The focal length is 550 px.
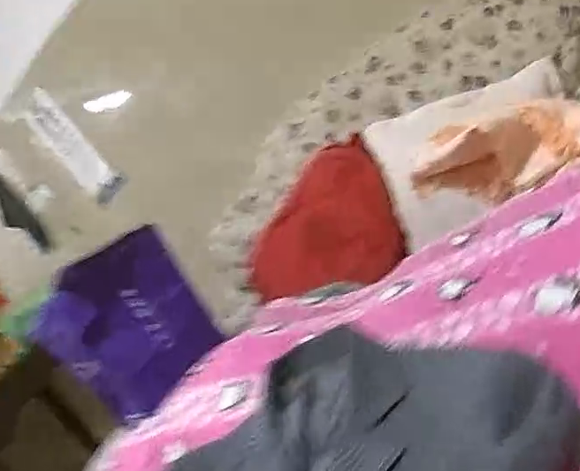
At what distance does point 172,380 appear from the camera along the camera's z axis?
970mm

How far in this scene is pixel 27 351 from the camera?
6.706ft

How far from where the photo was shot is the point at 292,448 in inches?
16.23

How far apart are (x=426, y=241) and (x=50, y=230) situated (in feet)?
5.838

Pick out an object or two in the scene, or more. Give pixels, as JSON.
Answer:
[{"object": "garment", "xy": [409, 433]}]

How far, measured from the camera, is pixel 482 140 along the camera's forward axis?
80.1 cm

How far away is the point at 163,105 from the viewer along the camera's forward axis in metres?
1.709

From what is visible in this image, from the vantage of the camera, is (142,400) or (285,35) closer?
(142,400)

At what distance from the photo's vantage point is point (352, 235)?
1091 millimetres

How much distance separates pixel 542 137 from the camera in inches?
30.75

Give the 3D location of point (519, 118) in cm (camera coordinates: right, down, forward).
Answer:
(35.2, -20.1, 78.9)

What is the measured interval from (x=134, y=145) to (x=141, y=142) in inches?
1.31

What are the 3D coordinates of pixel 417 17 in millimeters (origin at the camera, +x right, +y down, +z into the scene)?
(273, -481, 1082)

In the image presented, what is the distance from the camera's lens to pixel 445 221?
37.06 inches

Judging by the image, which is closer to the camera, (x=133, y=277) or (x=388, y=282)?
(x=388, y=282)

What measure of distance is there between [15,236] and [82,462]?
133.8cm

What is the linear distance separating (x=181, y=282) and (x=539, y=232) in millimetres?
708

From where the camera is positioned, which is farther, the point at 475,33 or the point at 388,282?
the point at 475,33
